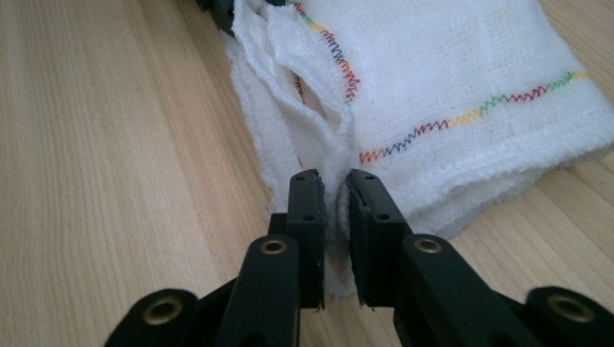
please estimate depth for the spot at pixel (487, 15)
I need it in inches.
About 5.0 inches from the camera.
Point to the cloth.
(449, 87)
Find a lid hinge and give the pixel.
The camera can't see the lid hinge from here.
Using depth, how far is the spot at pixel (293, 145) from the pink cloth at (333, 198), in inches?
I don't see a pink cloth.
